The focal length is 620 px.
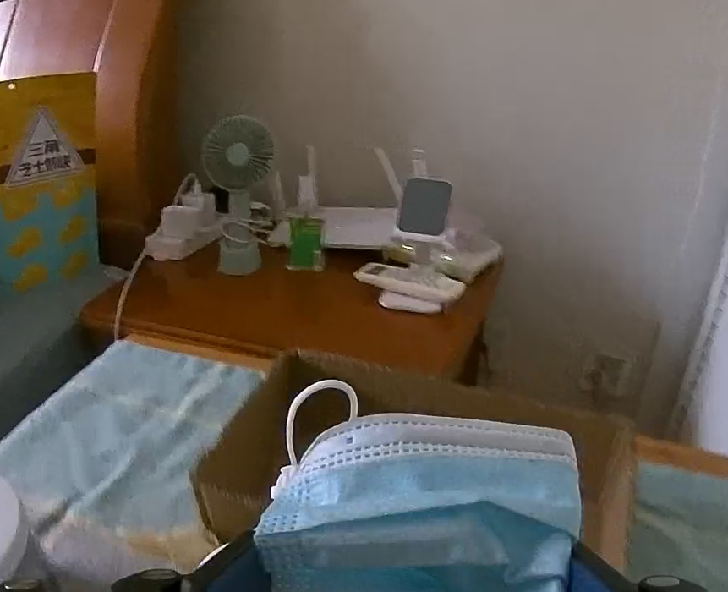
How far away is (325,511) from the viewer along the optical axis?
127 mm

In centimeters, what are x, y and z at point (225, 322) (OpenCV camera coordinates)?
(-16.5, 2.9, 74.2)

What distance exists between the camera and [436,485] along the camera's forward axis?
126 mm

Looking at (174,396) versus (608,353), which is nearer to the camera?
(174,396)

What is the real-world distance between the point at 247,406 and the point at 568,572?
0.273 m

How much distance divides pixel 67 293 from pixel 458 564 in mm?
869

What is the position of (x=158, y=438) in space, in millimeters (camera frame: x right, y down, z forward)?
(-155, 102, 449)

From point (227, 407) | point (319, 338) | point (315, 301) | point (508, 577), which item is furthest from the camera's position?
point (315, 301)

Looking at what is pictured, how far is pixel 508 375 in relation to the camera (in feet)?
3.549

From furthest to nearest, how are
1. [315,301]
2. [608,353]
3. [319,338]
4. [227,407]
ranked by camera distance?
[608,353]
[315,301]
[319,338]
[227,407]

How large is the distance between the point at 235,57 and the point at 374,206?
0.357 meters

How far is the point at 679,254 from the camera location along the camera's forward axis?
35.27 inches

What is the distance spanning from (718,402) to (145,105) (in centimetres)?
91.0

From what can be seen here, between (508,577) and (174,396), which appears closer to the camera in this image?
(508,577)

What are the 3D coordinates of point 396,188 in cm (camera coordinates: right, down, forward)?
(5.0, -16.9, 98.2)

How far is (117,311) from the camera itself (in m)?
0.767

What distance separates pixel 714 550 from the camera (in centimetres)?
34.3

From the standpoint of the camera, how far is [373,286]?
843 millimetres

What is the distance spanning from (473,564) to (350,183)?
3.114 feet

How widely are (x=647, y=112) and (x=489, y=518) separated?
0.878 m

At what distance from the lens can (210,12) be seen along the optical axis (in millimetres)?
998

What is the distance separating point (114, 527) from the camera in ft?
1.193

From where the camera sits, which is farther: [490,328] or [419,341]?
[490,328]
